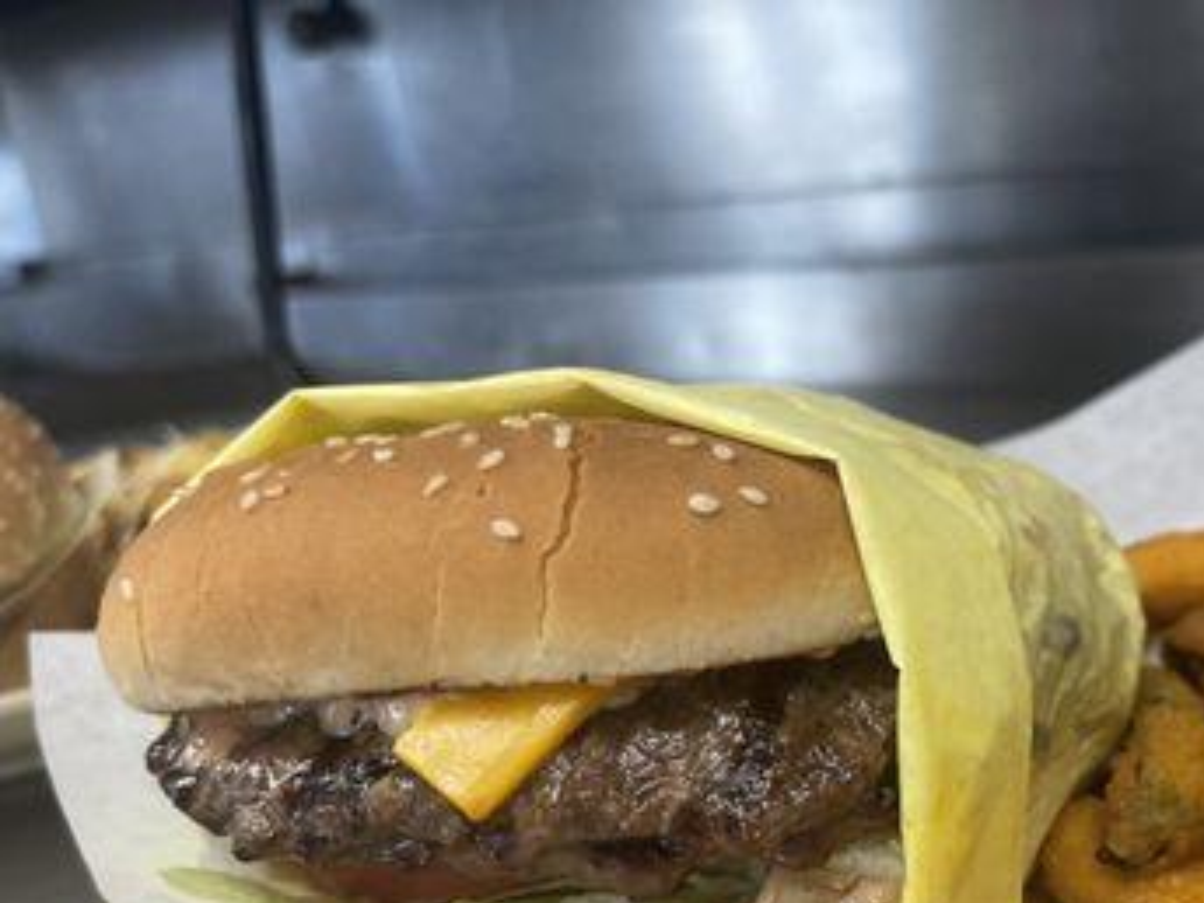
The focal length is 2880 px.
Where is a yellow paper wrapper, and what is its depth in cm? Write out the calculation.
Location: (946, 624)
Opposite edges: (218, 463), (1128, 708)
Span in pixels = √((1128 − 218)² + (708 − 463)²) = 942 px
Real span ≈ 13.0 cm
Distance = focal length × real span / span in pixels = 2880 × 13.0 / 942 = 39.7 cm
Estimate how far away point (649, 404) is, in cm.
39.5
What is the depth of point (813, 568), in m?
0.38
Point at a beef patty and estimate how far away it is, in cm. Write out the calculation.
Location: (582, 799)
Opposite edges: (169, 799), (890, 764)
Span in pixels = √((890 − 169)² + (799 − 764)²) = 722 px
Real span ≈ 9.8 cm
Distance = focal length × real span / span in pixels = 2880 × 9.8 / 722 = 39.1 cm
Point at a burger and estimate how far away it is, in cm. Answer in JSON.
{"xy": [540, 764], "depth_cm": 38.3}
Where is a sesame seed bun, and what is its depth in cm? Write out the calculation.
Location: (484, 565)
Opposite edges: (106, 593), (848, 537)
Span in pixels = √((848 − 106)² + (593 − 537)²) = 744 px
Real span ≈ 9.8 cm
Distance = focal length × real span / span in pixels = 2880 × 9.8 / 744 = 37.9 cm
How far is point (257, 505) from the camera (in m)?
0.39
